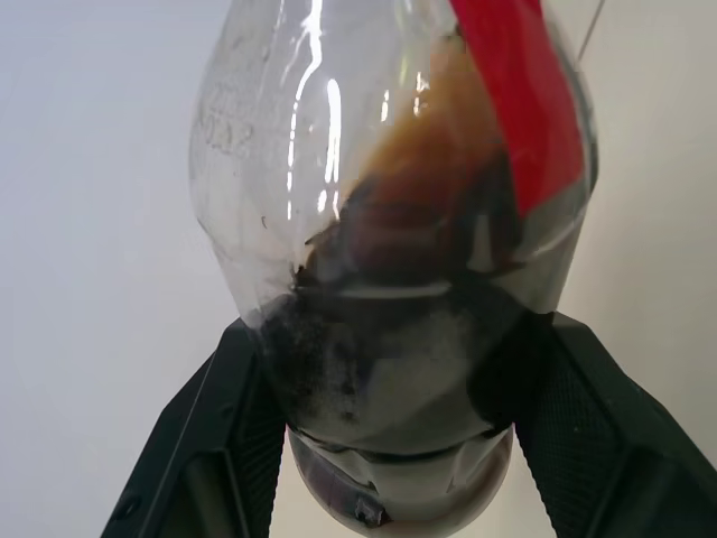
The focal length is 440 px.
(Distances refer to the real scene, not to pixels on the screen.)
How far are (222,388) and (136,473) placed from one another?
0.052ft

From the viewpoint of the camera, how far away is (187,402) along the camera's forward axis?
0.226 ft

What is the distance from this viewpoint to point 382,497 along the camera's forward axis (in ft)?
0.255

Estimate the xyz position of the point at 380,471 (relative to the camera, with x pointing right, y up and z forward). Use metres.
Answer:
(0.004, -0.034, 0.075)

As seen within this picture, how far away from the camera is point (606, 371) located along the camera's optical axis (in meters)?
0.066

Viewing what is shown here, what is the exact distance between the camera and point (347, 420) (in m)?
0.068

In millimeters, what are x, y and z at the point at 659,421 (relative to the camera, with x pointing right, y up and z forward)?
(43, -22, 62)

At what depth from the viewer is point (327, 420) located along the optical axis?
0.225ft

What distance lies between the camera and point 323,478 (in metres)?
0.083

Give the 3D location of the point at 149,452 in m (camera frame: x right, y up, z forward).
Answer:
(-0.029, -0.025, 0.061)

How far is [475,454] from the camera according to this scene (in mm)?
80

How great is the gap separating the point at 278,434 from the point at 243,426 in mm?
12

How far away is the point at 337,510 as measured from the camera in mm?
83

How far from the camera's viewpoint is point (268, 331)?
2.61 inches

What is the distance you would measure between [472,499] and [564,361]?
0.127 ft
